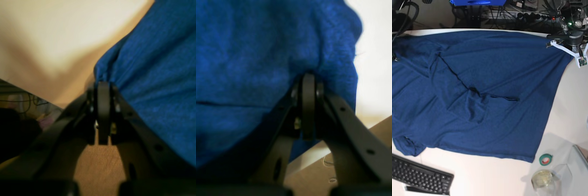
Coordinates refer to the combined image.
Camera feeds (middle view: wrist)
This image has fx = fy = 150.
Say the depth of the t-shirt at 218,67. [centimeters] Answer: around 10.2cm
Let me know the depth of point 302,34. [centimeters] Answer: around 10.0cm
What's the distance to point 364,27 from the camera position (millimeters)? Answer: around 104mm
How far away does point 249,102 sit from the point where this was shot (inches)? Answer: around 4.4in
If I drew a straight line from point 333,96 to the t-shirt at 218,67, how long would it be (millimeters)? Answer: around 76mm
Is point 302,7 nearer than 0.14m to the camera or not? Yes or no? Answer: yes
